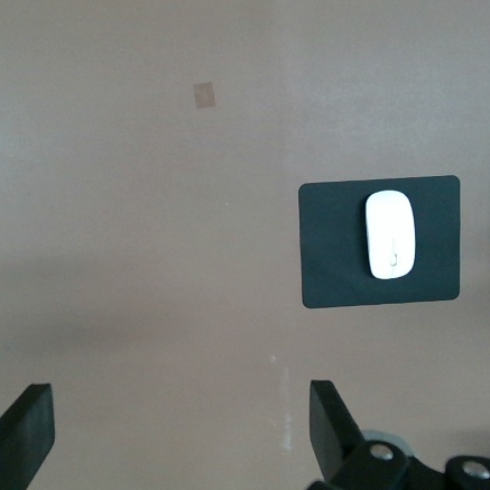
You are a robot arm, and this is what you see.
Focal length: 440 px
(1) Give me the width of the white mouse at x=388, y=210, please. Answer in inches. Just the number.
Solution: 2.3
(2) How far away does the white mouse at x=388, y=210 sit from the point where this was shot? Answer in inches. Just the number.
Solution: 21.1
